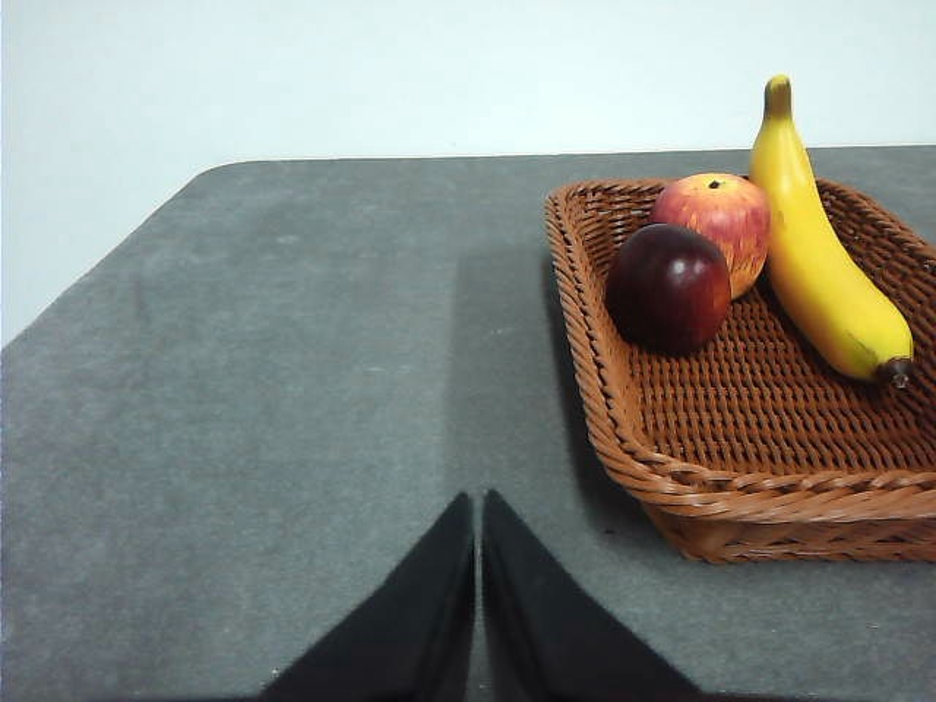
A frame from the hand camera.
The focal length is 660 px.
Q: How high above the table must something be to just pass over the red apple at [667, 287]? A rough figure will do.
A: 73 millimetres
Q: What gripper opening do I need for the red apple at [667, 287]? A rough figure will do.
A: 63 millimetres
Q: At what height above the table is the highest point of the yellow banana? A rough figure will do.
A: 116 millimetres
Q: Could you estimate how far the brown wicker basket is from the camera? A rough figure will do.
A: 294 millimetres
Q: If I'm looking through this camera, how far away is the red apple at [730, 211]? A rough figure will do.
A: 360 millimetres
